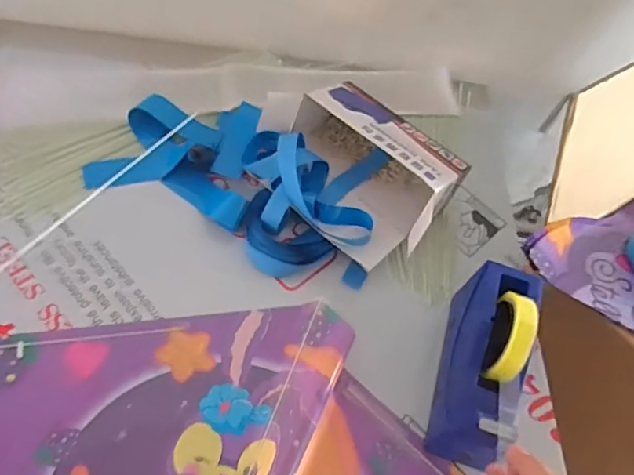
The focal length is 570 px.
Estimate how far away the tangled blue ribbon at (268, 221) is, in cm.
73.4
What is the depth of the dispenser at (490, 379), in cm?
59.6
